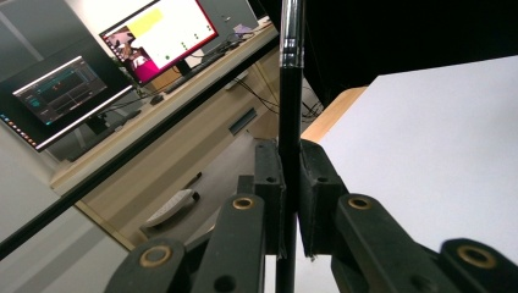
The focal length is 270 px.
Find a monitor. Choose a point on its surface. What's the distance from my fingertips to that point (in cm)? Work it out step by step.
Where the fingertips would meet: at (282, 164), depth ≈ 11.4 cm
Monitor: at (159, 36), depth ≈ 163.3 cm
Forward = object depth - fingertip depth = 163.3 - 11.4 = 151.9 cm
Right of the fingertips ≈ -63.0 cm
Down from the fingertips ≈ -69.2 cm
Distance = √(forward² + right² + down²) = √(151.9² + (-63.0)² + (-69.2)²) = 178.4 cm
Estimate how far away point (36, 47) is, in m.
1.65
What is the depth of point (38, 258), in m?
1.11
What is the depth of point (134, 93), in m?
1.88
